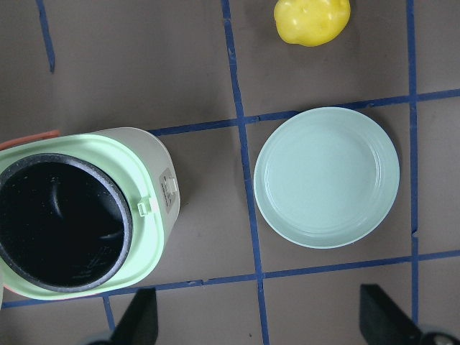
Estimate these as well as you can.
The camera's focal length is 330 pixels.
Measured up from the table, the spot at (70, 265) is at 5.2 inches.
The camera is 18.7 inches above the table.
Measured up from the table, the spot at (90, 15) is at 0.0 inches.
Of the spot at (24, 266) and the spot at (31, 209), the spot at (31, 209) is lower.
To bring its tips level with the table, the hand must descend 13.1 inches.
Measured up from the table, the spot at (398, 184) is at 0.6 inches.
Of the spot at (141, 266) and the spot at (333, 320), the spot at (141, 266) is higher.
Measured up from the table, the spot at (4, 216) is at 6.4 inches.
